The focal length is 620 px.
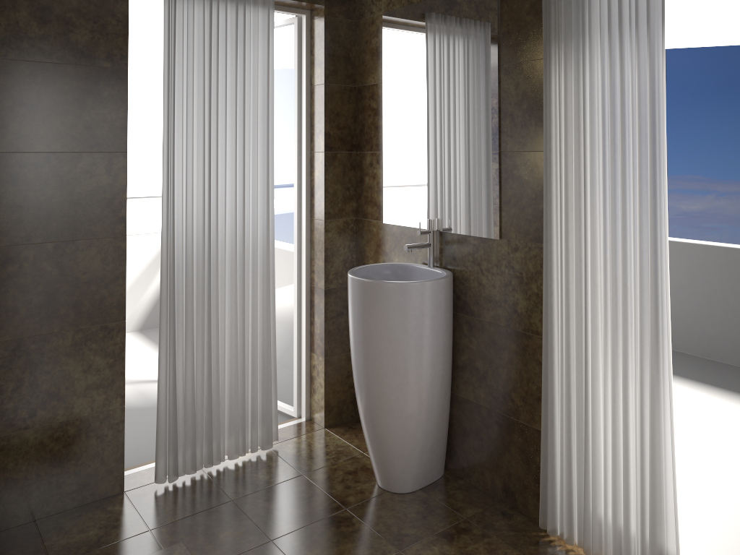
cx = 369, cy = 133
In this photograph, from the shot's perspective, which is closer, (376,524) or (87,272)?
(376,524)

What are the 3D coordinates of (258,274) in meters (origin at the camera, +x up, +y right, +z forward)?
(-0.68, -0.54, 3.00)

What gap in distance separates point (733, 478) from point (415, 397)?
153 cm

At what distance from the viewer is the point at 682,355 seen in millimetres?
4444

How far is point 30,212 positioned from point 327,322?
1531 mm

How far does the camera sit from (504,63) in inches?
101

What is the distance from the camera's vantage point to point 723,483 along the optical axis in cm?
274

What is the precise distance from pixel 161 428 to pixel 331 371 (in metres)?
0.91

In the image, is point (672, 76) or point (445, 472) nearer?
point (445, 472)

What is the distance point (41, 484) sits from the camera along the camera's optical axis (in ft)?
7.99

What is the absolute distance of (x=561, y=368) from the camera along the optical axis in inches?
89.8

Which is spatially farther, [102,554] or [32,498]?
[32,498]

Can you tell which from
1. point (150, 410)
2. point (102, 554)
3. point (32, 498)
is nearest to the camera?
point (102, 554)

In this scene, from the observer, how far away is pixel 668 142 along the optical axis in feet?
49.6

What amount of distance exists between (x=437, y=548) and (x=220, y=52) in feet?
7.21

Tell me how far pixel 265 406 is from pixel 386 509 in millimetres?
754

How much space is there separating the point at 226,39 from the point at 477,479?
7.31ft

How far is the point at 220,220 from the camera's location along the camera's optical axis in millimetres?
2889

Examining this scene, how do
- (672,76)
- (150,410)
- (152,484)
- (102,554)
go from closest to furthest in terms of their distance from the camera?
1. (102,554)
2. (152,484)
3. (150,410)
4. (672,76)

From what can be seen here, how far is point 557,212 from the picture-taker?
2340 mm

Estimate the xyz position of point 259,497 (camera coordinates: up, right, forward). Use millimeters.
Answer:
(-1502, -458, 2580)

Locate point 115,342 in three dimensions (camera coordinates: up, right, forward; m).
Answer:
(-0.88, -1.07, 2.62)

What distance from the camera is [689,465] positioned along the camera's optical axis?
2888mm
